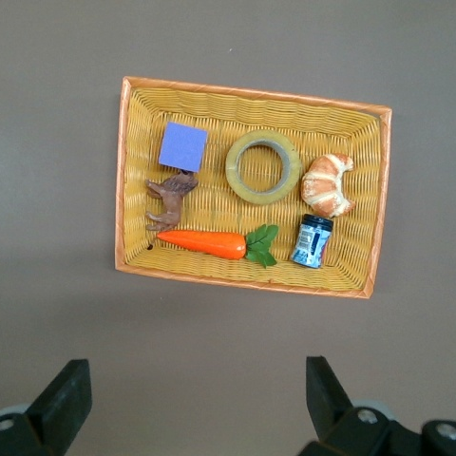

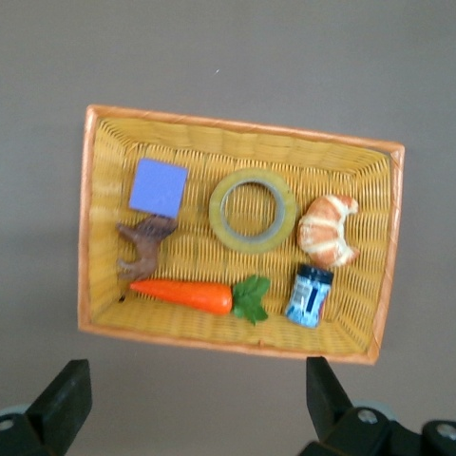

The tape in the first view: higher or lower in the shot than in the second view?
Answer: higher
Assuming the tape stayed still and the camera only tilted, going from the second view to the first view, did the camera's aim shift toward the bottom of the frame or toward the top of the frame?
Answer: toward the bottom of the frame
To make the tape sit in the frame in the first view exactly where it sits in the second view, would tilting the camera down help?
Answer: no
